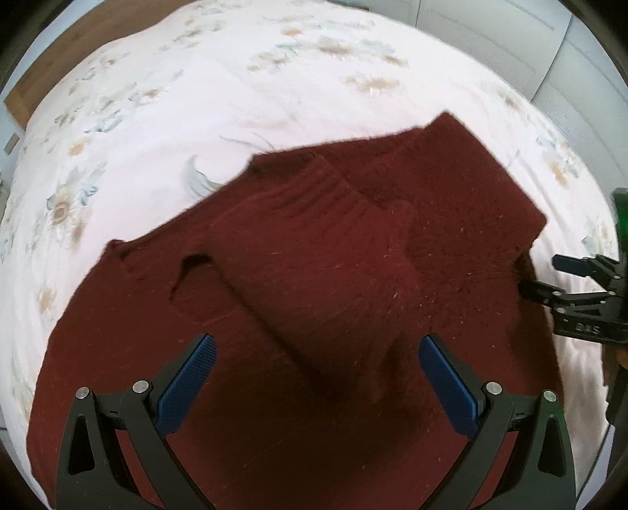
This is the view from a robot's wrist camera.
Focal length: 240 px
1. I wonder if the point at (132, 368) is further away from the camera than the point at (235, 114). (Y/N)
N
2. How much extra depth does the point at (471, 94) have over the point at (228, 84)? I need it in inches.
4.9
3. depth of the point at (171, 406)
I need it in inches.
2.5
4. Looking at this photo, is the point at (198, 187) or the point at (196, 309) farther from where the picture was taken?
point at (198, 187)
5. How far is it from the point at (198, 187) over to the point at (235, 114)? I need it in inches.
4.4
